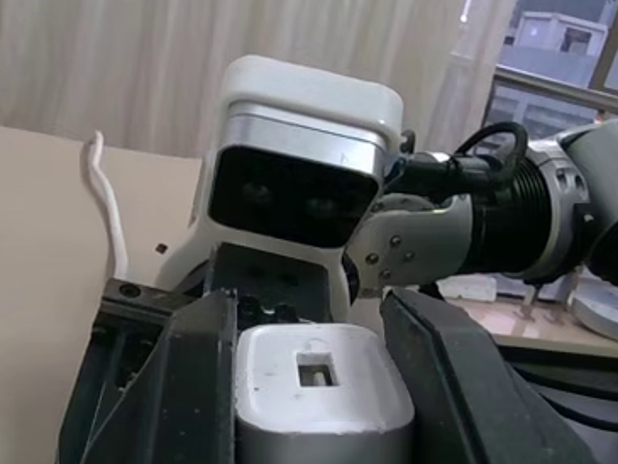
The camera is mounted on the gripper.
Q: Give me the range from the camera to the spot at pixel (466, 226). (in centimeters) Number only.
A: 28.8
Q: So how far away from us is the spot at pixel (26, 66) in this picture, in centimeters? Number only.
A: 120.0
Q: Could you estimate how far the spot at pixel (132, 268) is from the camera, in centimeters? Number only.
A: 38.3
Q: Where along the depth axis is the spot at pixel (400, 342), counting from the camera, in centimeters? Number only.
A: 9.1
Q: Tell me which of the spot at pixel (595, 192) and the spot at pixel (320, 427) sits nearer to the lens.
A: spot at pixel (320, 427)
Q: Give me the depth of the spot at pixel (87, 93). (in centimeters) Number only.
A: 123.2
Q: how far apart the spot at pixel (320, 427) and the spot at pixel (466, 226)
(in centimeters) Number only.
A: 22.4
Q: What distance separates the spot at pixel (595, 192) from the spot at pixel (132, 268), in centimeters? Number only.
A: 24.3
